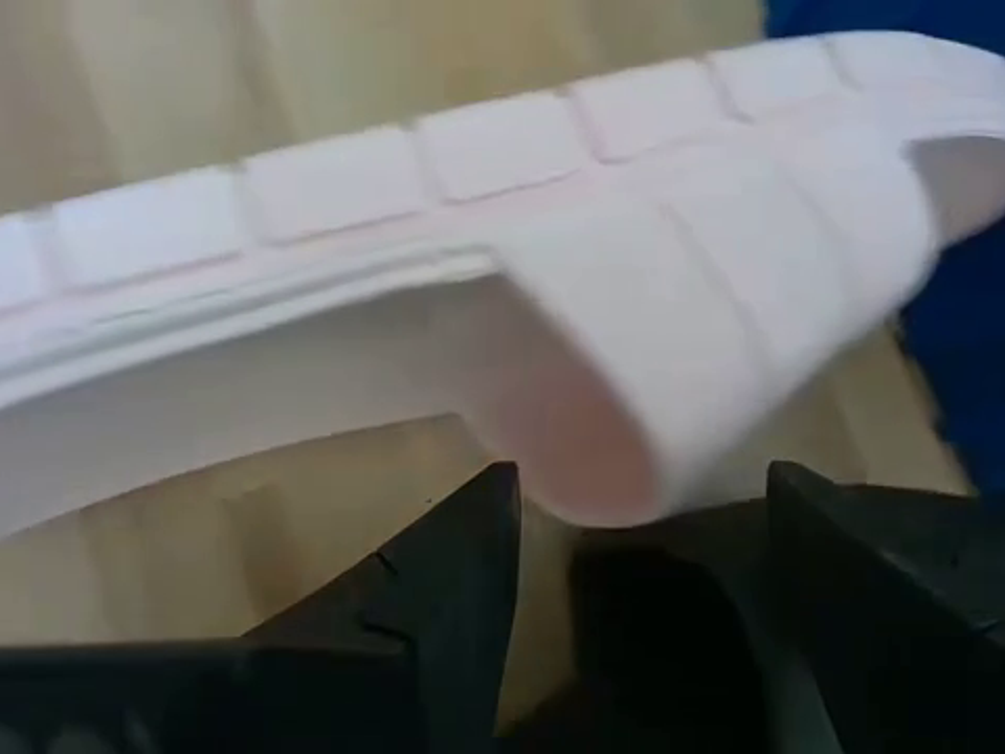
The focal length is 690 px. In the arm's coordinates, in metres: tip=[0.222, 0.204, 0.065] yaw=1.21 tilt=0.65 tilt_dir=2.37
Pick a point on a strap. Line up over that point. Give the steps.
Strap: pixel (620, 359)
Spot straight below the gripper: (660, 490)
Gap right in the picture ≈ -0.011 m
Gap up in the picture ≈ 0.018 m
Picture right, in the arm's axes = (cos(yaw), sin(yaw)) = (cos(1.21), sin(1.21)) = (0.353, 0.936)
Picture up, in the arm's axes = (-sin(yaw), cos(yaw)) = (-0.936, 0.353)
Move = gap right × picture right + gap up × picture up = -0.011 × (0.353, 0.936) + 0.018 × (-0.936, 0.353) = (-0.021, -0.004) m
Target = tip + move = (0.222, 0.204) + (-0.021, -0.004) = (0.201, 0.200) m
Length of the move = √((-0.021)² + (-0.004)²) = 0.021 m
Lined up to begin with (within 0.02 m)? 0.021 ≥ 0.02, so no
